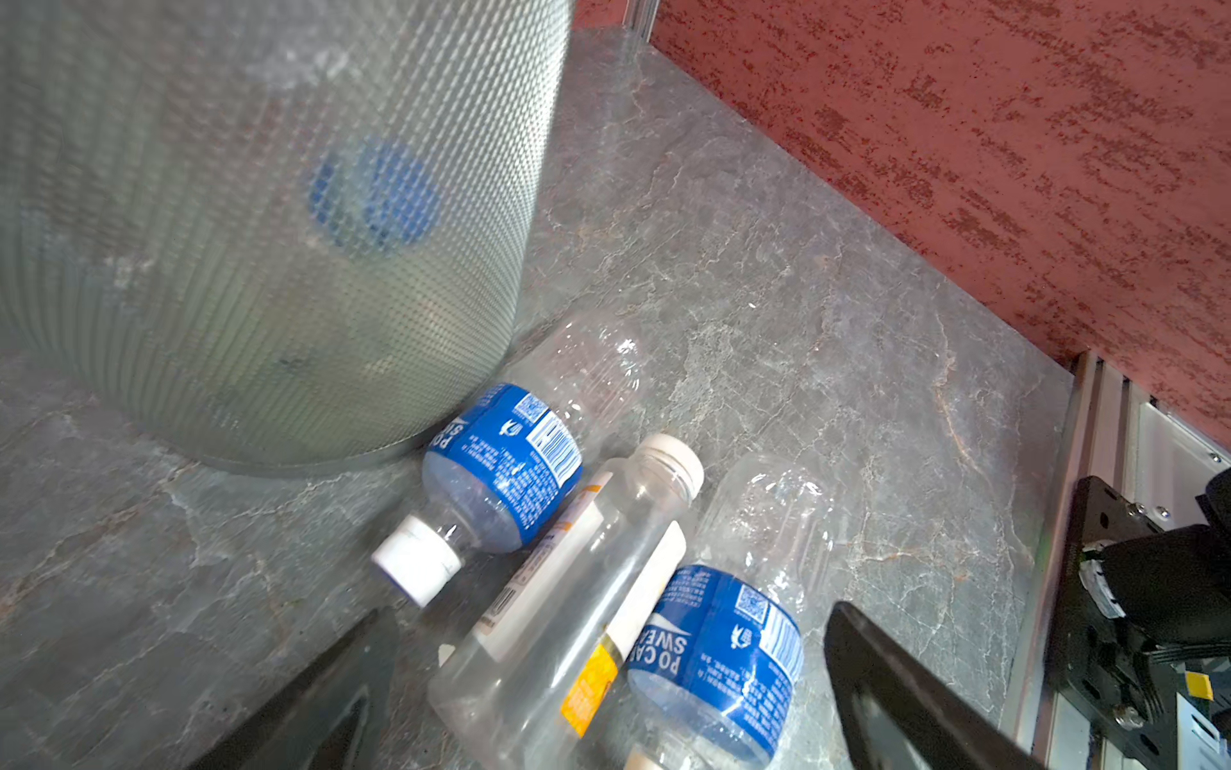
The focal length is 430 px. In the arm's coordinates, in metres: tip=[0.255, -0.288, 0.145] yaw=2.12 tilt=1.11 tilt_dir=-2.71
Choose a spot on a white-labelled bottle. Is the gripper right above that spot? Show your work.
White-labelled bottle: pixel (579, 600)
Where the gripper would land: (552, 668)
Offset right in the image: about 0.009 m
Offset up in the image: about 0.021 m
Image right, in the arm's axes = (cos(yaw), sin(yaw)) = (cos(2.12), sin(2.12)) = (-0.522, 0.853)
Image up, in the arm's axes = (-sin(yaw), cos(yaw)) = (-0.853, -0.522)
Move = offset right * image right + offset up * image up = 0.009 * (-0.522, 0.853) + 0.021 * (-0.853, -0.522) = (-0.023, -0.003) m
New position = tip + move = (0.255, -0.288) + (-0.023, -0.003) = (0.232, -0.291) m
Length of the move = sqrt((-0.023)^2 + (-0.003)^2) = 0.023 m
Lined up (within 0.02 m)? 0.023 >= 0.02, so no
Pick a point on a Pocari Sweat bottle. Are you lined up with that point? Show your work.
Pocari Sweat bottle: pixel (507, 466)
Where the gripper would land: (552, 668)
Offset right in the image: about -0.026 m
Offset up in the image: about 0.067 m
Image right, in the arm's axes = (cos(yaw), sin(yaw)) = (cos(2.12), sin(2.12)) = (-0.522, 0.853)
Image up, in the arm's axes = (-sin(yaw), cos(yaw)) = (-0.853, -0.522)
Move = offset right * image right + offset up * image up = -0.026 * (-0.522, 0.853) + 0.067 * (-0.853, -0.522) = (-0.044, -0.057) m
New position = tip + move = (0.255, -0.288) + (-0.044, -0.057) = (0.211, -0.345) m
Length of the move = sqrt((-0.044)^2 + (-0.057)^2) = 0.072 m
Lined up (within 0.02 m)? 0.072 >= 0.02, so no
